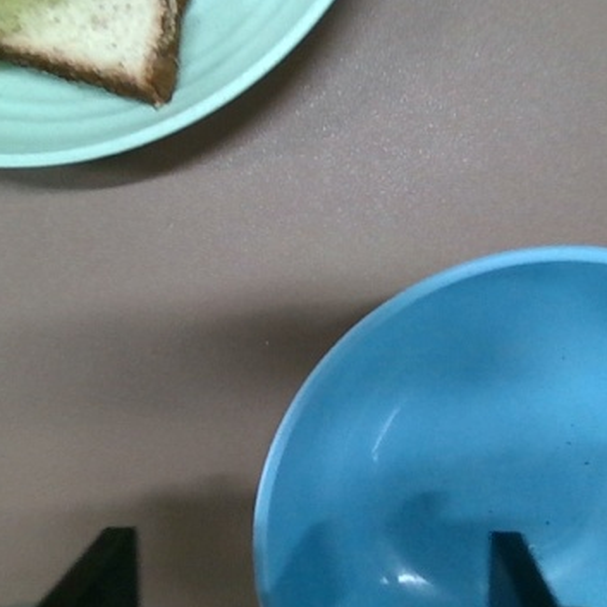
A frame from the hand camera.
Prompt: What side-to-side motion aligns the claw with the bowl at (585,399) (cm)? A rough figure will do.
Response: Looks like 7 cm right.

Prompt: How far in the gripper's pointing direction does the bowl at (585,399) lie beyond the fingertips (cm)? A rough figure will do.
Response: That'd be 2 cm.

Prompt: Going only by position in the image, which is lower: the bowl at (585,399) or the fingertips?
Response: The fingertips are lower in the image.

